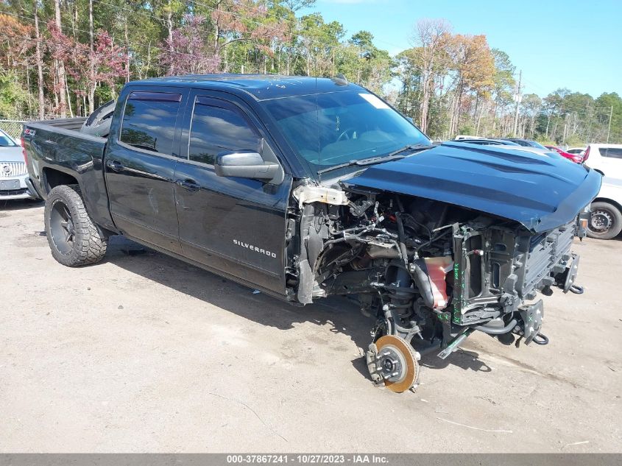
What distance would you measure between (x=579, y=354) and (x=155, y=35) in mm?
35484

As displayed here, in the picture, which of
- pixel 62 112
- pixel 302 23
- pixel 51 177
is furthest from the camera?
pixel 302 23

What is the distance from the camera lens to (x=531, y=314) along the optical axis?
3197 millimetres

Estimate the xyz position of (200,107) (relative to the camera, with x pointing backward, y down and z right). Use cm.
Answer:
(-405, -102, -90)

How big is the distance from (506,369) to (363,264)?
135 cm

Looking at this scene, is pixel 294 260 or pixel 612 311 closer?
pixel 294 260

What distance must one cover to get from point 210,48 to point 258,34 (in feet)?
10.4

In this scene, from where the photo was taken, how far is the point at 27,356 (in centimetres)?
374

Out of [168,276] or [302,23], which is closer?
[168,276]

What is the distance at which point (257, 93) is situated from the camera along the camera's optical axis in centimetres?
385

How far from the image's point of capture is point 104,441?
2.84 metres

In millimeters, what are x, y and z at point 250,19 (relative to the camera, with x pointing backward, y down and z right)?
(-34281, -14655, -4144)

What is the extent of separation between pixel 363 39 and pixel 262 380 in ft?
193

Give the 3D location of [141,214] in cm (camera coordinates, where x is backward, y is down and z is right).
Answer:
(-460, -17, -156)

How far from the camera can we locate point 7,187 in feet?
28.4

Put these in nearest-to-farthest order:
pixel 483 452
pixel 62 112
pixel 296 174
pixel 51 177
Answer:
pixel 483 452, pixel 296 174, pixel 51 177, pixel 62 112

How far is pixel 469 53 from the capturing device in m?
52.8

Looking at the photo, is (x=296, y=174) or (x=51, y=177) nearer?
(x=296, y=174)

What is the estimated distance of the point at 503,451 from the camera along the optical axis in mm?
2824

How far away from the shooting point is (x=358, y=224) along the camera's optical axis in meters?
3.43

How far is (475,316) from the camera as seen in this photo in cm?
311

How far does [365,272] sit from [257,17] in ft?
111

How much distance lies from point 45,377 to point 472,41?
184ft
